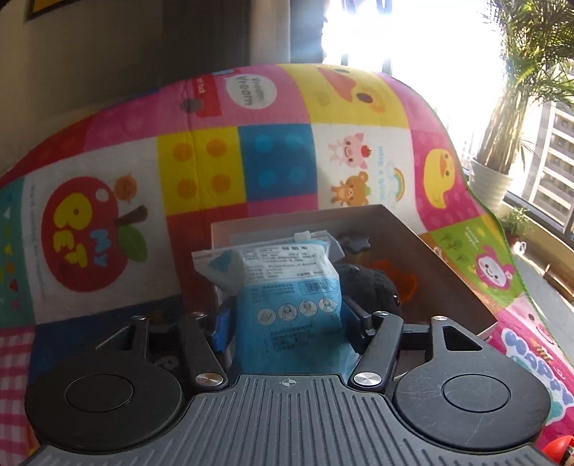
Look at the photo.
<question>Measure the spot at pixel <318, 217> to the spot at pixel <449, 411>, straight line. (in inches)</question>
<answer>A straight line from the spot at pixel <318, 217> to the spot at pixel <449, 411> would be 10.0 inches long.</answer>
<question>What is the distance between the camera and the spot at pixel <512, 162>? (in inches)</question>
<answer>The distance between the camera and the spot at pixel <512, 162> comes out to 45.5 inches.</answer>
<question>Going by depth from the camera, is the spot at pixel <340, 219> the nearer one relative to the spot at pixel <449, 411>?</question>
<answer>nope</answer>
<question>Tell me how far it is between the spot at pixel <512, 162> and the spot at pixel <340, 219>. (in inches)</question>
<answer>The spot at pixel <512, 162> and the spot at pixel <340, 219> sit about 63.8 inches from each other.</answer>
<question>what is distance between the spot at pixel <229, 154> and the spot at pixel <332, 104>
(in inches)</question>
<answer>The spot at pixel <229, 154> and the spot at pixel <332, 104> sit about 7.0 inches from each other.</answer>
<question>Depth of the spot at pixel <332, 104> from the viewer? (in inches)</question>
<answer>The estimated depth of the spot at pixel <332, 104> from the camera is 14.3 inches.</answer>
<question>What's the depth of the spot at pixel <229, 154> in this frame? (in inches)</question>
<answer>From where the picture was taken, the spot at pixel <229, 154> is about 12.1 inches away.</answer>
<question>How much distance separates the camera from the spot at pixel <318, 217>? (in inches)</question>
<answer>From the viewpoint of this photo, the spot at pixel <318, 217> is 11.4 inches away.</answer>
